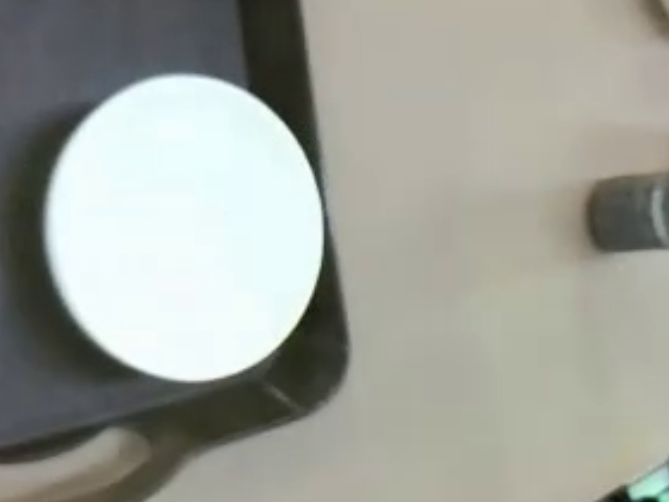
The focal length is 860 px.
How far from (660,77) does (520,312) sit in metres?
0.251

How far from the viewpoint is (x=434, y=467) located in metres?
0.458

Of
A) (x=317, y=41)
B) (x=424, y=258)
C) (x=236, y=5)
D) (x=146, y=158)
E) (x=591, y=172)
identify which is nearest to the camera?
(x=146, y=158)

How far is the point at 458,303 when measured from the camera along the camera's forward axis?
1.560 ft

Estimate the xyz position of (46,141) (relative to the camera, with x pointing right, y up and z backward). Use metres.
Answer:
(-0.117, 0.044, -0.334)

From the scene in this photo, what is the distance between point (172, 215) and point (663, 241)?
1.083 ft

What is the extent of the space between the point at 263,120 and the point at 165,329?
90mm

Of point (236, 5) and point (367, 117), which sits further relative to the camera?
point (367, 117)

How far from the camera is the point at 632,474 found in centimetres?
57.6

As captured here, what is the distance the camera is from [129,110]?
0.989 ft

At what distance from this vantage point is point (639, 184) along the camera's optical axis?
52.0 cm

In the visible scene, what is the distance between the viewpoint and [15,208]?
1.066 ft

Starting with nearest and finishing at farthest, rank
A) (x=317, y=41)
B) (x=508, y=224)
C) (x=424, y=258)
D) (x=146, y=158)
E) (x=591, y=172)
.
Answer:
(x=146, y=158) < (x=317, y=41) < (x=424, y=258) < (x=508, y=224) < (x=591, y=172)

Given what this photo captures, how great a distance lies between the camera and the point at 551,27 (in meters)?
0.541

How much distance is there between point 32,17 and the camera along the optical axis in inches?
13.06

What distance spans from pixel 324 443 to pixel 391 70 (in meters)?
0.198

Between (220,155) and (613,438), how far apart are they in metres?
0.372

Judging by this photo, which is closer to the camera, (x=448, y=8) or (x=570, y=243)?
(x=448, y=8)

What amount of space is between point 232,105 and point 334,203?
0.112 m

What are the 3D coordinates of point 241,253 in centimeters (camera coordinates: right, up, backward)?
(-3.6, -0.1, -33.0)

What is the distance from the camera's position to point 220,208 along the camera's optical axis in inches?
12.81

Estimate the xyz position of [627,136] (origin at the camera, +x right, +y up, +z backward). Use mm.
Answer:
(207, 82, -588)

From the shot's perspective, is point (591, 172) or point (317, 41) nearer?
point (317, 41)
